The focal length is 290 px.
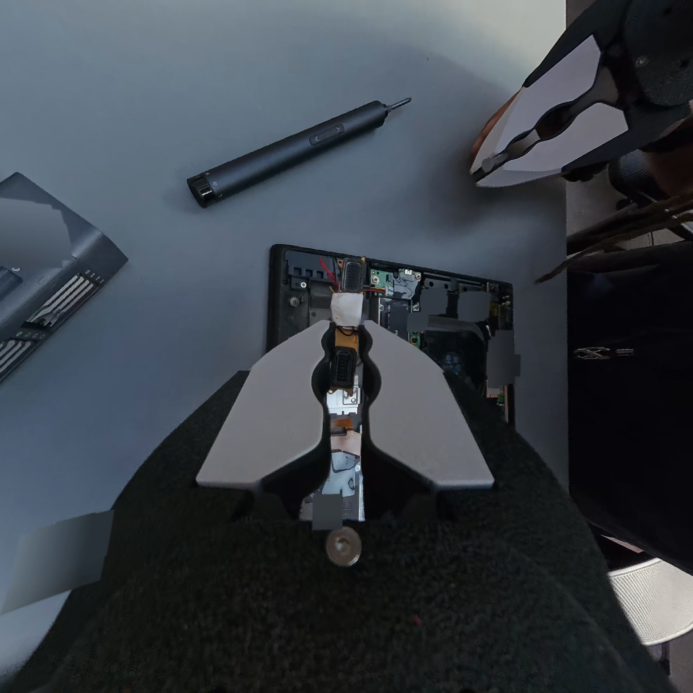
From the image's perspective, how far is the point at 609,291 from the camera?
365mm

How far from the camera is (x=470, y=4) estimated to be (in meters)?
0.279

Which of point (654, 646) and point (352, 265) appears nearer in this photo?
point (352, 265)

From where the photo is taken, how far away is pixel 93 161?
0.158 meters

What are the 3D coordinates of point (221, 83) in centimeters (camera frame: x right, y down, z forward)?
(-8.0, -16.8, 18.6)

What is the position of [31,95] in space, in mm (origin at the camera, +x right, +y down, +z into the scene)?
(-161, -128, 149)

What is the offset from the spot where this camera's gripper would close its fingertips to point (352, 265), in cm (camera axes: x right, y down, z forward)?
(0.4, -3.1, 0.5)

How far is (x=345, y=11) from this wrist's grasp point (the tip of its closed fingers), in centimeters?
26.1

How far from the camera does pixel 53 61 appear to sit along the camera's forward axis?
0.502 ft

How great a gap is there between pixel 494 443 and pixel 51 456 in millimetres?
201

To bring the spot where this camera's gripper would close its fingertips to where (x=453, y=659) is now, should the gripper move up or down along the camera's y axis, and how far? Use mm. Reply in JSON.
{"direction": "down", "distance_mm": 51}

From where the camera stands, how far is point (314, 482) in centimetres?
7.5

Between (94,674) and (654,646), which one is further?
(654,646)

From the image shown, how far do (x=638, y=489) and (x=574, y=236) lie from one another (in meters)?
0.440

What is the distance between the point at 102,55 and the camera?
16.1 centimetres

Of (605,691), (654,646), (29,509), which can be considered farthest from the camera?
(654,646)

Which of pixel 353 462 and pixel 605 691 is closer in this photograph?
pixel 605 691

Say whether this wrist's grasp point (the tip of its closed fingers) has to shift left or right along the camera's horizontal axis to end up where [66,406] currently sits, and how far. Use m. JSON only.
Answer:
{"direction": "left", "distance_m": 0.142}

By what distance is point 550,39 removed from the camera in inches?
12.88

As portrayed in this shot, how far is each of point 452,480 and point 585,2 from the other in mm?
3381

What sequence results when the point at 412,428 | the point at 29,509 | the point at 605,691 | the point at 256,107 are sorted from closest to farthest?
the point at 605,691
the point at 412,428
the point at 29,509
the point at 256,107

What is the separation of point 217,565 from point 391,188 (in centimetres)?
25.5

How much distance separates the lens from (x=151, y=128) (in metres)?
0.169

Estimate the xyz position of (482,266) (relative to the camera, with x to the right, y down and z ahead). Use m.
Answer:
(0.126, -0.074, 0.270)

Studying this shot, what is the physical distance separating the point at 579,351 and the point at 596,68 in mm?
259

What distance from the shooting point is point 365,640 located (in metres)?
0.039

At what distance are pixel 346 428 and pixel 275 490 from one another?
14.0 cm
